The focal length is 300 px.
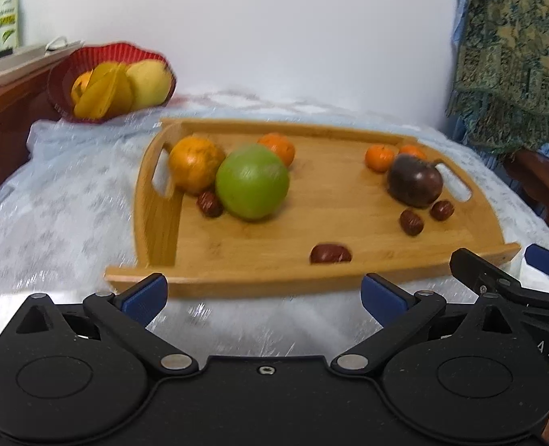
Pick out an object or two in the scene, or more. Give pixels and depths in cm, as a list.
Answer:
- table [46,206]: 24.6 cm
- green apple [252,182]: 21.9 cm

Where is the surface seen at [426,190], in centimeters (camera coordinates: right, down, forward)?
(15.6, -3.0, 27.9)

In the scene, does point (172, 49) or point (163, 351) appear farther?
point (172, 49)

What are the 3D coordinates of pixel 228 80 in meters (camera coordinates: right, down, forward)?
(-0.104, -0.322, 0.620)

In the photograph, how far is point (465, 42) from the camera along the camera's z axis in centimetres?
55.7

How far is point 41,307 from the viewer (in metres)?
0.073

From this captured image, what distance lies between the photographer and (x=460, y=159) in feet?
1.628

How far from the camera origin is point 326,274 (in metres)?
0.195

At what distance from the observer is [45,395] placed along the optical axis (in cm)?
4.0

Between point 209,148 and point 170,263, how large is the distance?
10.3cm

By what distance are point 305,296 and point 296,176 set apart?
0.478ft

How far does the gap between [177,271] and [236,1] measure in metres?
0.595

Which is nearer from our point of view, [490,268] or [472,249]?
[490,268]

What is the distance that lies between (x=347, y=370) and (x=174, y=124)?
33.6 cm

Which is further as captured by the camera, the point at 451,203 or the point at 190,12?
the point at 190,12

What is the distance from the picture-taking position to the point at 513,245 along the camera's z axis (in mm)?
243

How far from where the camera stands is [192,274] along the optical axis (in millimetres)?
179

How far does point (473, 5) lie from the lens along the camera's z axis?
0.485m
